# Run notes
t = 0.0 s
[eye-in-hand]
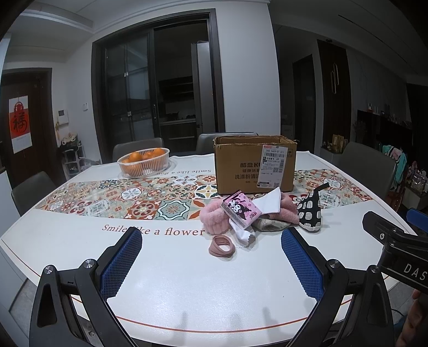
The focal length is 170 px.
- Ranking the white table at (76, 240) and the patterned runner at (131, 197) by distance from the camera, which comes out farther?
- the patterned runner
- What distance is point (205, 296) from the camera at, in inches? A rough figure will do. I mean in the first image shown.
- 8 inches
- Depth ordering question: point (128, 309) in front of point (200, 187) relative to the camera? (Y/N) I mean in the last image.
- Y
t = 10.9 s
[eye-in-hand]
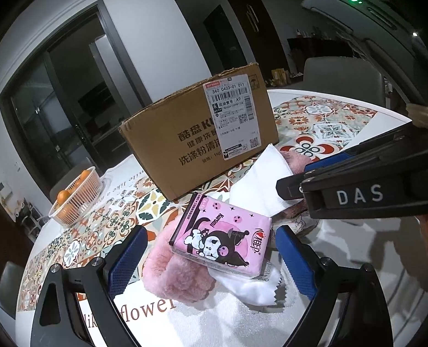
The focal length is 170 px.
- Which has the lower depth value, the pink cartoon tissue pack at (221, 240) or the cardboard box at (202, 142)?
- the pink cartoon tissue pack
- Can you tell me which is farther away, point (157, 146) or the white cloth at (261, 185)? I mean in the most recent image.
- point (157, 146)
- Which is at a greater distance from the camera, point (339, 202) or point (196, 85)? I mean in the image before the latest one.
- point (196, 85)
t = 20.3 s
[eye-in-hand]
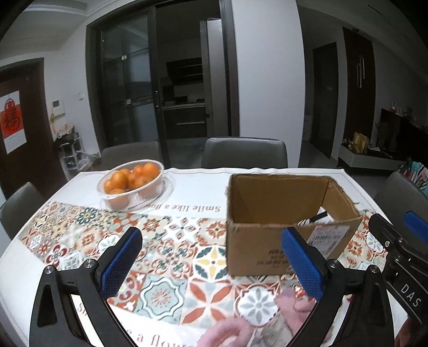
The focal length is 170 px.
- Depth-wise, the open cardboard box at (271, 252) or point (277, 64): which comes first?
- the open cardboard box at (271, 252)
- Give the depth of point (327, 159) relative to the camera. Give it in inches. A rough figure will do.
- 95 inches
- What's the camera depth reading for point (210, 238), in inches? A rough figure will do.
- 15 inches
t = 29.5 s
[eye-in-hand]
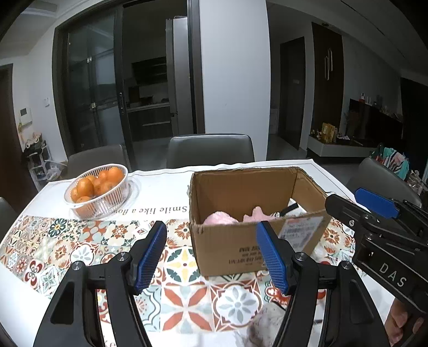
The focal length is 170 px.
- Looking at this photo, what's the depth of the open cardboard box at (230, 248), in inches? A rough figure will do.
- 9 inches
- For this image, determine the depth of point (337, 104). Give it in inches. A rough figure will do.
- 80 inches
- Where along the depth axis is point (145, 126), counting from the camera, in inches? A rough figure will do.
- 121 inches
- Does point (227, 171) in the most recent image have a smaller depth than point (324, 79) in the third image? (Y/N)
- Y
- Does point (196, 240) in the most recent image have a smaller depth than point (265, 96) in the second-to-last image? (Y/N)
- Y
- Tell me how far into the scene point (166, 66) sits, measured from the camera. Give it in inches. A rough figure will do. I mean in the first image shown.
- 123 inches
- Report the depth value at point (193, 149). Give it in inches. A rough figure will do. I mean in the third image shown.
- 112 inches
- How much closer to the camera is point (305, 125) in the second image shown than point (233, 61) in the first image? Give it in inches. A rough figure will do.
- 42 inches
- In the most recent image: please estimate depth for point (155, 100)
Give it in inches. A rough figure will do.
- 125 inches
